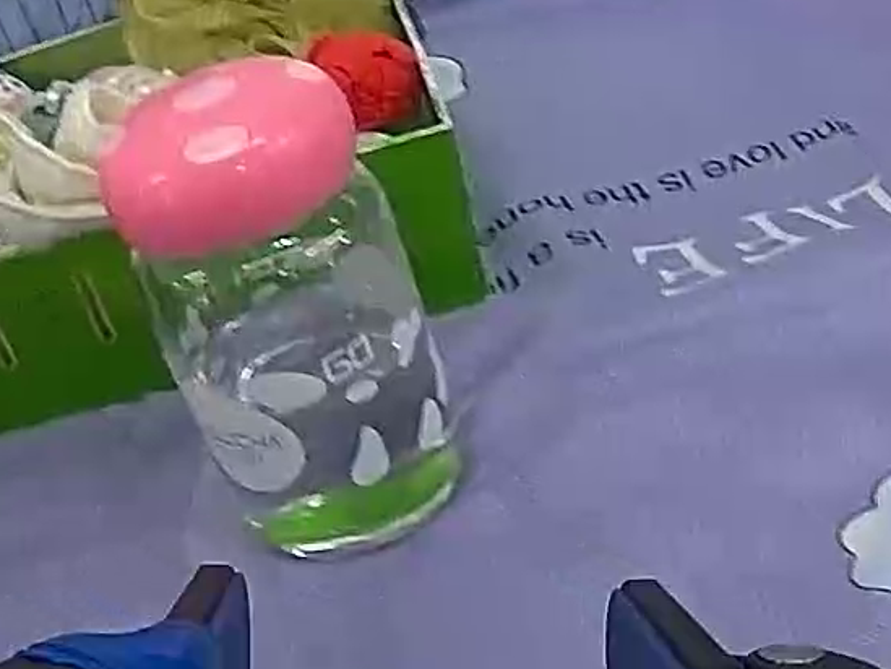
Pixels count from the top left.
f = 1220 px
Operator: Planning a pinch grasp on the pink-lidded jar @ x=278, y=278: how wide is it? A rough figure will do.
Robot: I'd put it at 0.07 m.
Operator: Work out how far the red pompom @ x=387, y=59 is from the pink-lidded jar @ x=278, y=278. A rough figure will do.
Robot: About 0.16 m.
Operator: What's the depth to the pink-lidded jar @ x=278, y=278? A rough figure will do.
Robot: Roughly 0.29 m.
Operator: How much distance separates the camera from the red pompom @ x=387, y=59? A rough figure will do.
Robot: 0.42 m, roughly.
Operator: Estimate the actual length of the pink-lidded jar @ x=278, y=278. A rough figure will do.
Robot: Roughly 0.13 m at its longest.
